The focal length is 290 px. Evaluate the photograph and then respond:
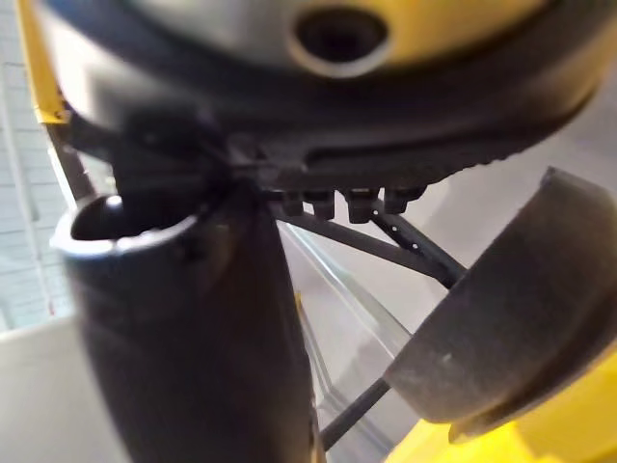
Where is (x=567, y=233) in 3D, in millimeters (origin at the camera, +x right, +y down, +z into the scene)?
(65, -1, 75)

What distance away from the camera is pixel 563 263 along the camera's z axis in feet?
0.244

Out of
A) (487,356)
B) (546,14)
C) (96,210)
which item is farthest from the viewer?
(487,356)

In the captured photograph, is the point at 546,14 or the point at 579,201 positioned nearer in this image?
the point at 546,14

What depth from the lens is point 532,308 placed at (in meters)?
0.077

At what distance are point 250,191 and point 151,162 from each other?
0.065 ft

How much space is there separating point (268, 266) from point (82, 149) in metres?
0.046

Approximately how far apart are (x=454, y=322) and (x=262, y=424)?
0.065 m

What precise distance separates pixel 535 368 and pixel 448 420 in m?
0.043

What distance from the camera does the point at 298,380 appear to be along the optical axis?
0.083 metres

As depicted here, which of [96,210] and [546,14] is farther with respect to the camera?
[96,210]

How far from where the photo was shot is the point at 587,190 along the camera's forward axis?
0.076 meters

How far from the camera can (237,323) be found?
6.3cm

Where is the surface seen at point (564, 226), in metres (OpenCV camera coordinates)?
(0.064, -0.003, 0.075)

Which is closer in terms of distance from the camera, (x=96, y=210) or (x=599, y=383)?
(x=96, y=210)

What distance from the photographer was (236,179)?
6.1 centimetres

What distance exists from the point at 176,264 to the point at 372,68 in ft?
0.158

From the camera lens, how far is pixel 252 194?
0.064m

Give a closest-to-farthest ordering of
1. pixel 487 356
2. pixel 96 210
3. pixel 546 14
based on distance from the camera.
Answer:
pixel 546 14 < pixel 96 210 < pixel 487 356

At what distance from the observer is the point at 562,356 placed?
0.077m

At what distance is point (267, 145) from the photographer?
0.057 metres

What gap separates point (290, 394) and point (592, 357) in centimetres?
8.1

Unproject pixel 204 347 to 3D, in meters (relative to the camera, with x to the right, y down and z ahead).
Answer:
(-0.022, 0.023, 0.059)
